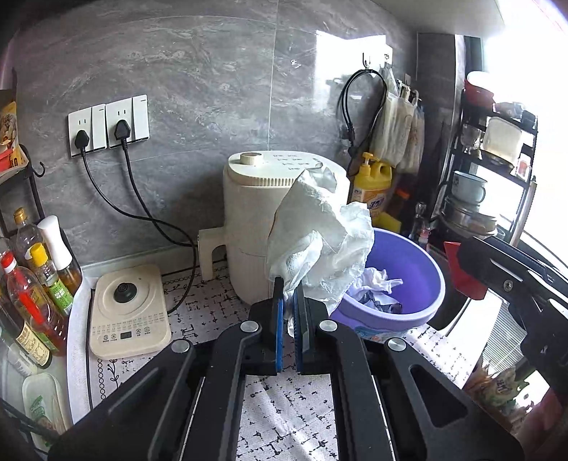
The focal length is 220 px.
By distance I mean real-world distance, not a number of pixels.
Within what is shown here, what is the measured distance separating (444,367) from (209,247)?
502 mm

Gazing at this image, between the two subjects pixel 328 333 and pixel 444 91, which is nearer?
pixel 328 333

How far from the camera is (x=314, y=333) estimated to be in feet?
0.258

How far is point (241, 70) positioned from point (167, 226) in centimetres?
37.0

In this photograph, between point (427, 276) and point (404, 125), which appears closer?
point (427, 276)

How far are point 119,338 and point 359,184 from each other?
686mm

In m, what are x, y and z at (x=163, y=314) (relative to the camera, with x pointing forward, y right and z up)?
(0.335, -0.215, -0.150)

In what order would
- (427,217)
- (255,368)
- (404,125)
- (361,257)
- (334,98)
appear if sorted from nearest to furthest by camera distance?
(255,368) → (361,257) → (334,98) → (404,125) → (427,217)

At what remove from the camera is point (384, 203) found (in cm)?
68.4

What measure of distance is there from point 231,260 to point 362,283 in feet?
0.734

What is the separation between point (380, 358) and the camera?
0.215ft

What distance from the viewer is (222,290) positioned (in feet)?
1.443

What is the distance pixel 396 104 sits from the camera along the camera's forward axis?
52.1cm

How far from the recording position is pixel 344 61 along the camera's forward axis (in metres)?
0.447

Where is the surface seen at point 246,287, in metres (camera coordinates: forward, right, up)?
(0.382, -0.066, -0.101)

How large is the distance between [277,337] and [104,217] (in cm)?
47.4

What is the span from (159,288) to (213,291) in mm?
116

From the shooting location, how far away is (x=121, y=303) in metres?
0.334

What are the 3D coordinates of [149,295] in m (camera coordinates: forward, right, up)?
(0.367, -0.264, -0.128)

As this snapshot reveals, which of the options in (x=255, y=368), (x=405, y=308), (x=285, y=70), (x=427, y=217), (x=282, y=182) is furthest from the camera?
(x=427, y=217)

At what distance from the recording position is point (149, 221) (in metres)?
0.419

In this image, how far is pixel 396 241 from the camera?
1.129 ft

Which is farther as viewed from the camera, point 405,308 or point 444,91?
point 444,91
